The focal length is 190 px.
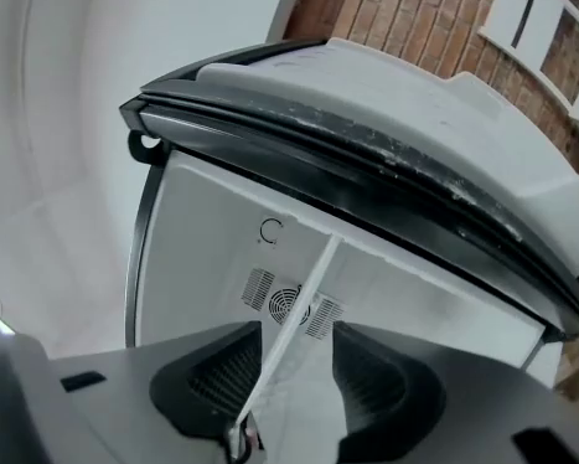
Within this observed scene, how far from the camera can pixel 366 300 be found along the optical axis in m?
0.312

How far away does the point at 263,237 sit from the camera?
338mm

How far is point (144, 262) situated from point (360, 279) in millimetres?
311

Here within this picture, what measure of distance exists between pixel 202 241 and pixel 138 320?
4.75 inches

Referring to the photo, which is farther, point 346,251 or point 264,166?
point 346,251

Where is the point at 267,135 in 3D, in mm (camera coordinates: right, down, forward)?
(-10, -44, 80)

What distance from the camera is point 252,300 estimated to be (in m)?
0.358

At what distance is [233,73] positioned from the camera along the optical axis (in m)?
0.088

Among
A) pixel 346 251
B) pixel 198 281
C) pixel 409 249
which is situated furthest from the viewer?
pixel 346 251

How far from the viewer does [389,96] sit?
0.143 metres

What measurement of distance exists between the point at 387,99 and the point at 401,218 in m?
0.134

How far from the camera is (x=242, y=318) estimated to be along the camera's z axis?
1.208 feet

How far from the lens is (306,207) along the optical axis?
0.117 metres

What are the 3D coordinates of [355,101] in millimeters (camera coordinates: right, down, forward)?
(32, -65, 79)

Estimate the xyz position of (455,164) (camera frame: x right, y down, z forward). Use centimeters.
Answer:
(8.0, -3.3, 7.0)

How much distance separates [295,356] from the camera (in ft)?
1.164

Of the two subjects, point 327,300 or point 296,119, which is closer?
point 296,119

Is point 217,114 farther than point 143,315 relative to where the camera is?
No

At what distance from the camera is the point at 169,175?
0.140 m

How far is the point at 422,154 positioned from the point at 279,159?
2.58 inches

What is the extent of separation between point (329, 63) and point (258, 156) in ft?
0.621

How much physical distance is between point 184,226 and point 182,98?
127mm

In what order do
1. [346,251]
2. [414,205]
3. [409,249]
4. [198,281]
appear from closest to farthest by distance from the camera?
[414,205] → [409,249] → [198,281] → [346,251]
